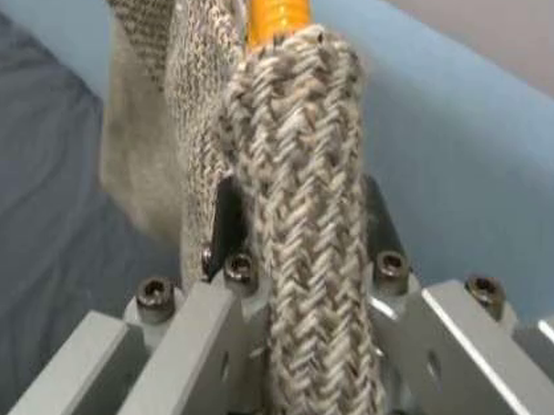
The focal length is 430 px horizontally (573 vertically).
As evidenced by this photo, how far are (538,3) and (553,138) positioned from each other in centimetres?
14.5

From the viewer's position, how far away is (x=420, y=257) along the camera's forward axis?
0.675 metres

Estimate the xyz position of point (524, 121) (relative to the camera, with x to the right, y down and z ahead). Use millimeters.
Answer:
(322, -85, 578)

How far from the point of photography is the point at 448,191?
0.615m

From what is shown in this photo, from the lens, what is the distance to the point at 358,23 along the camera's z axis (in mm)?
648

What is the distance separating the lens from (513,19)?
62.2 cm

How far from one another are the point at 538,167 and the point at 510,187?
36mm

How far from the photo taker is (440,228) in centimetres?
64.2

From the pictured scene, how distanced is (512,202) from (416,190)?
0.397ft

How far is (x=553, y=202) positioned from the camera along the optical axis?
55.1cm

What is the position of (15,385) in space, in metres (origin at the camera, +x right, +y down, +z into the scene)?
(-0.327, 0.167, 0.523)

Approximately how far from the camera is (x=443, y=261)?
2.156ft

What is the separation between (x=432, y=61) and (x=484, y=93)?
0.075 metres

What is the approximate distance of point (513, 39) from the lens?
634 millimetres

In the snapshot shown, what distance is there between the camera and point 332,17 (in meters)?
0.644

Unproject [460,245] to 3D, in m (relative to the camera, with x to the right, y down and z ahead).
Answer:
(0.260, 0.040, 0.635)
